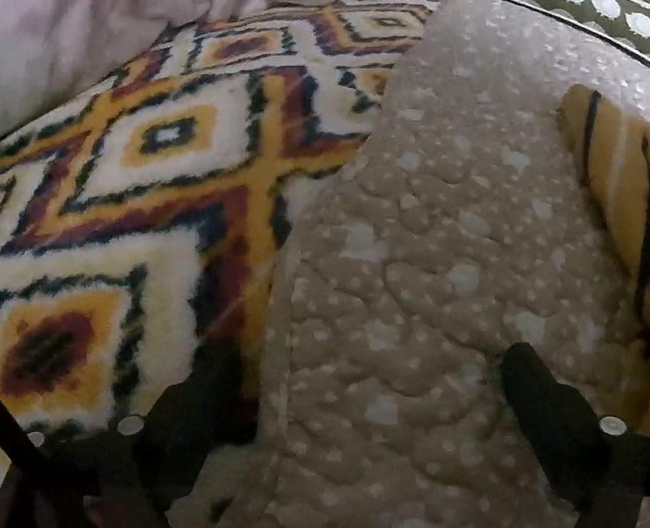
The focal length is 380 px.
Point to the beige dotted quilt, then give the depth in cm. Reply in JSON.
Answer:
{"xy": [426, 212], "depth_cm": 14.5}

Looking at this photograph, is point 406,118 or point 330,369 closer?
point 330,369

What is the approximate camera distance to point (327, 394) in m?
0.101

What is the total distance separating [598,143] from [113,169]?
0.248 metres

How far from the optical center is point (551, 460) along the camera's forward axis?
0.213 ft

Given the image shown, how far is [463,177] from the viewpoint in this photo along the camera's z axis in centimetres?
15.9

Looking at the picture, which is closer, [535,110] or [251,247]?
[251,247]

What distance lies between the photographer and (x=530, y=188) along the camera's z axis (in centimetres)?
15.8

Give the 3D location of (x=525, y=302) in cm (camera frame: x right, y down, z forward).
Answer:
(7.1, 1.5, 12.2)

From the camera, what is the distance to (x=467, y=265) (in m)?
0.131

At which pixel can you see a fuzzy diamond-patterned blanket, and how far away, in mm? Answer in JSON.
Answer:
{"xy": [116, 212], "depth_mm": 149}

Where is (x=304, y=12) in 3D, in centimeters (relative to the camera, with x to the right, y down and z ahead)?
(-2.6, -23.4, 30.3)

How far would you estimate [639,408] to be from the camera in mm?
95

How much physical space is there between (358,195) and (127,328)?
10.0 centimetres

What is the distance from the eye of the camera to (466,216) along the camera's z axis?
0.475 feet

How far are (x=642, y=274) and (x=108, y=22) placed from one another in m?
0.330

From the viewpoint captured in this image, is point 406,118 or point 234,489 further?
point 406,118

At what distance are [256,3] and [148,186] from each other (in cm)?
25.1

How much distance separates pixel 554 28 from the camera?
350mm
